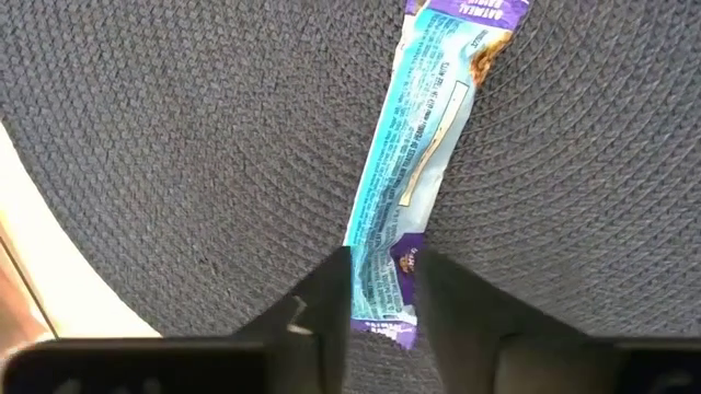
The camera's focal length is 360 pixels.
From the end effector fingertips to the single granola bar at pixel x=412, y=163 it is 0.034 metres.
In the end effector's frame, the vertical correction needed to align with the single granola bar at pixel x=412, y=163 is 0.027 metres up.
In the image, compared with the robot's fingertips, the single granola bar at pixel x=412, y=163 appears higher.
